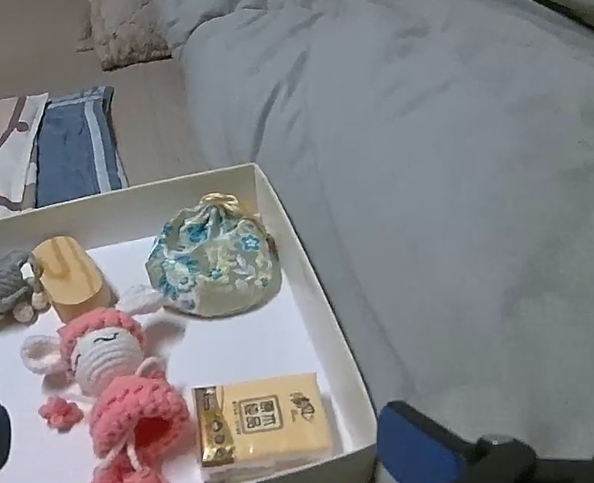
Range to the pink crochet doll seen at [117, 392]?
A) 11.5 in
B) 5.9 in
A

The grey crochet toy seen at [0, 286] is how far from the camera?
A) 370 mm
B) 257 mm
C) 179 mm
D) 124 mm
A

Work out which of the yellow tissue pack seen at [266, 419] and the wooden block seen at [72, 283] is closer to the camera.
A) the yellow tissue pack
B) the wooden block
A

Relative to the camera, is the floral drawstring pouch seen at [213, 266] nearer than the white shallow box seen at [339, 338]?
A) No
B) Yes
A

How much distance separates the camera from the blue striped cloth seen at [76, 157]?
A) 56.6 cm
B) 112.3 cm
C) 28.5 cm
A

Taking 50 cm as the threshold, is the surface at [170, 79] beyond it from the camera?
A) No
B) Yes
B

